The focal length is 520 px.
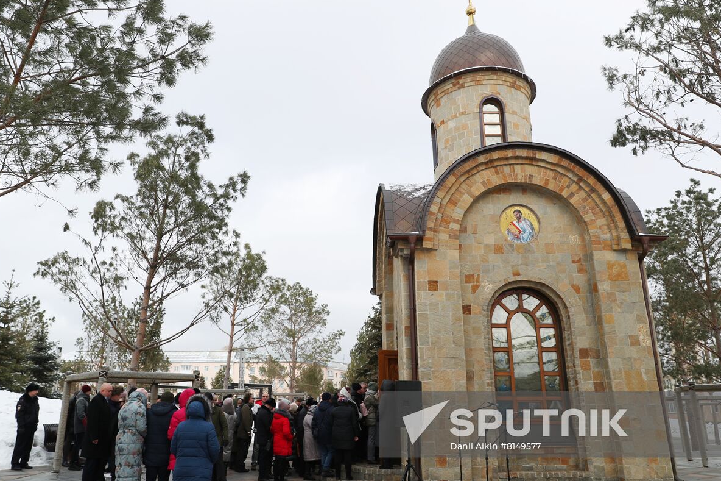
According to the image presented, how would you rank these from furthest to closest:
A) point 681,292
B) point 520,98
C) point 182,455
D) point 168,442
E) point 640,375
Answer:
1. point 681,292
2. point 520,98
3. point 640,375
4. point 168,442
5. point 182,455

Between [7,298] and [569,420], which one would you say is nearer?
[569,420]

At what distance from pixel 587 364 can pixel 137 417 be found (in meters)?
8.31

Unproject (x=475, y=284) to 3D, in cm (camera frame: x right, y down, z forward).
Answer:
(239, 91, 1088)

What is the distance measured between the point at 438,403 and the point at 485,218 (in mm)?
4045

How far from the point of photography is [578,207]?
1116 cm

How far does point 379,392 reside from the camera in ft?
34.4

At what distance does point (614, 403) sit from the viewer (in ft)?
32.7

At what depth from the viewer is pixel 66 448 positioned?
428 inches

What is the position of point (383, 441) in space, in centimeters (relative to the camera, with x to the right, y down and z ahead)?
(44, 390, 1013)

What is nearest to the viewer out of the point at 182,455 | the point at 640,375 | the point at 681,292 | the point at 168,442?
the point at 182,455

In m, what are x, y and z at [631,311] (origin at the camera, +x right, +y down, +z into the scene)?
(5.37, 1.40, 10.42)

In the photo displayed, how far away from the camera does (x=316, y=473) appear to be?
11.2m

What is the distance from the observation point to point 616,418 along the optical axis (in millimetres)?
9955

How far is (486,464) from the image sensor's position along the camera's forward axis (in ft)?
28.9

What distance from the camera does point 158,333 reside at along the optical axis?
81.9 feet

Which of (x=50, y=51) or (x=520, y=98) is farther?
(x=520, y=98)

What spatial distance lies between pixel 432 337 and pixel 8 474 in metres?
8.36

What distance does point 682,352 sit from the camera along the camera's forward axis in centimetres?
2101

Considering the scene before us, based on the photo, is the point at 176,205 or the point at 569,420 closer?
the point at 569,420

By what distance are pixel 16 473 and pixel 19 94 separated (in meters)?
7.36

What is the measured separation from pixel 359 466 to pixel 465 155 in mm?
6732

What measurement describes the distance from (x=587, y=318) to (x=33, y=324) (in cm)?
2553
